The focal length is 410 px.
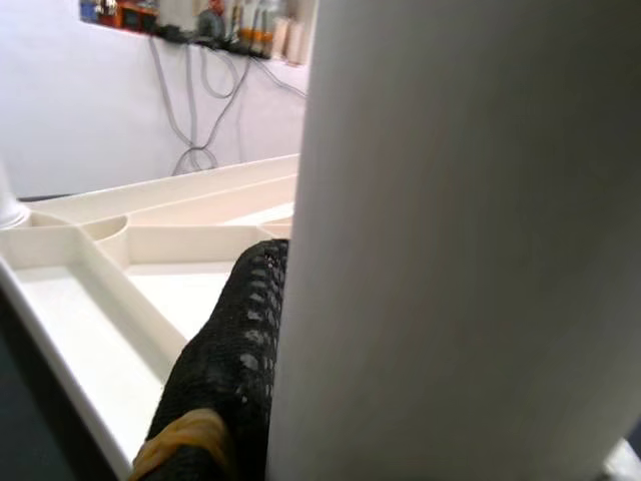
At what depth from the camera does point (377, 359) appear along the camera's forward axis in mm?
57

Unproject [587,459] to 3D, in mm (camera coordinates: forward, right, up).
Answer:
(60, 40, -33)

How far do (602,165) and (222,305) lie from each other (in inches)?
2.40

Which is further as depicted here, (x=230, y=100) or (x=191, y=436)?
(x=230, y=100)

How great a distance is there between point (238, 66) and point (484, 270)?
43.19 inches

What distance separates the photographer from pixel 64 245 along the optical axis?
0.204 metres

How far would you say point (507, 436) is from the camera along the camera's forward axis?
0.058 meters

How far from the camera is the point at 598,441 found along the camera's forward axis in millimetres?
59

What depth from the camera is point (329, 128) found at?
53mm

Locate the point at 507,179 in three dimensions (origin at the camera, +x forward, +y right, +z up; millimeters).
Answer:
(44, 20, 6)

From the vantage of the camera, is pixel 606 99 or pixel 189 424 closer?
pixel 606 99

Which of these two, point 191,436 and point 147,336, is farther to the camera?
point 147,336

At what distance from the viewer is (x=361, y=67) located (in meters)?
0.049

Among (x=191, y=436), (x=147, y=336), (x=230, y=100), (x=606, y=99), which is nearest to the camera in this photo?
(x=606, y=99)

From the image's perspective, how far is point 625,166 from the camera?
1.67 inches

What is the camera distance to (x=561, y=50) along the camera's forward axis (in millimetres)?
39

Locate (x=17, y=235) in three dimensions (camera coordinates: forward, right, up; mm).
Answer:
(201, -151, 0)

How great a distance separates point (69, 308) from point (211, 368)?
0.509ft

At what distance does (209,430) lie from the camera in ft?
0.206

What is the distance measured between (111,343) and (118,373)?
2.0cm

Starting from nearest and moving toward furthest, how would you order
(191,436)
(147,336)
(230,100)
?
(191,436) → (147,336) → (230,100)
